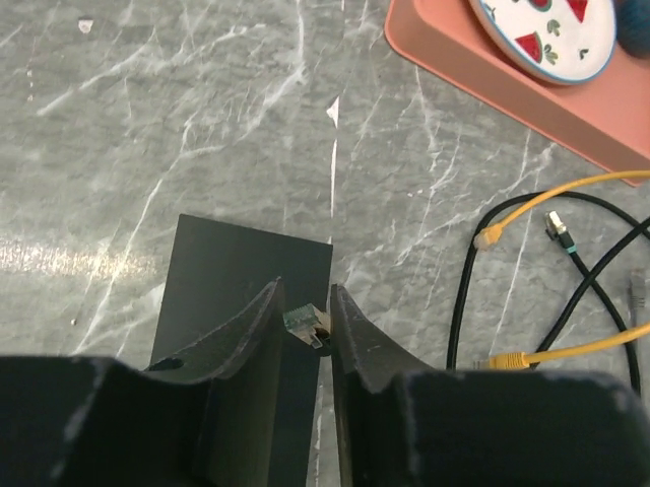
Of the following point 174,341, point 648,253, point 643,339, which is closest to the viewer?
point 174,341

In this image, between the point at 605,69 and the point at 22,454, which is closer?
the point at 22,454

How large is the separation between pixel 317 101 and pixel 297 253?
0.129m

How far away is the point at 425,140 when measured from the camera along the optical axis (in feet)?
1.123

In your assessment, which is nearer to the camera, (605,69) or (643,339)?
(643,339)

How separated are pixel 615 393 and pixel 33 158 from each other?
286mm

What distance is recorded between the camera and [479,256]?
34.4 centimetres

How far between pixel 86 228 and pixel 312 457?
20.4cm

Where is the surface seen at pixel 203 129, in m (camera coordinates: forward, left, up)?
(0.272, 0.082, 0.080)

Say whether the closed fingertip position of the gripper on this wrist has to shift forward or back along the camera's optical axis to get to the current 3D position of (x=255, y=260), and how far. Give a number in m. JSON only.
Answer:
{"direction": "forward", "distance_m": 0.096}

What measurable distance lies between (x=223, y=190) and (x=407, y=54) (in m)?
0.208

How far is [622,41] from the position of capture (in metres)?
0.444

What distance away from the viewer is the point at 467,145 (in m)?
0.360

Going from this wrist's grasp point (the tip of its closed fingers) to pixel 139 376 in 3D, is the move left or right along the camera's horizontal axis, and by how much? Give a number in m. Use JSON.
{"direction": "left", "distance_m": 0.016}

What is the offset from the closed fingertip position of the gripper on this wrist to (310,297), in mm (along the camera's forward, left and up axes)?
(106, 3, -15)

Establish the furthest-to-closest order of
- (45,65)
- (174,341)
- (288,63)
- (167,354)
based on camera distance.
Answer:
(288,63) > (45,65) > (174,341) > (167,354)

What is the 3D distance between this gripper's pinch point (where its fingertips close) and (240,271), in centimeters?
10.2

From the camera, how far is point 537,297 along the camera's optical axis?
1.186 ft

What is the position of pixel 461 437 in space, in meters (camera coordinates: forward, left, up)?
(0.036, -0.013, -0.017)

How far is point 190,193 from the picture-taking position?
0.262 m

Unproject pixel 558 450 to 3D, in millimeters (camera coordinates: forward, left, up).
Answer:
(30, -18, -16)

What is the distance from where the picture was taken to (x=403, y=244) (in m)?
0.317

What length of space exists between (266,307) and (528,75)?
371 mm

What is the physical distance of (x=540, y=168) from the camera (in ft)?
1.283

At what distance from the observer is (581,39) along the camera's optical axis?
16.04 inches

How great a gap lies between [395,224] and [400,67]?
14.2 cm

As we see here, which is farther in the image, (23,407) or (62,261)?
(62,261)
